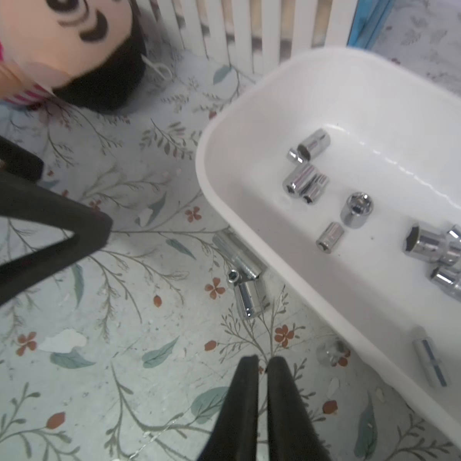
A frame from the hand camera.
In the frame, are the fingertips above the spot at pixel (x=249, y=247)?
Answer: No.
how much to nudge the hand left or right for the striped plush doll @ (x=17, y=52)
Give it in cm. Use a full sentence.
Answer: The lateral shift required before the jaws line up with the striped plush doll @ (x=17, y=52) is 19.6 centimeters left.
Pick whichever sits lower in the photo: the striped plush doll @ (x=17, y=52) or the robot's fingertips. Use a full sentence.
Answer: In the photo, the robot's fingertips appear lower than the striped plush doll @ (x=17, y=52).
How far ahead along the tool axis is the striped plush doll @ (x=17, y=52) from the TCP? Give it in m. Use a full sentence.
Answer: The striped plush doll @ (x=17, y=52) lies ahead of the gripper tips, along the gripper axis, by 0.177 meters.
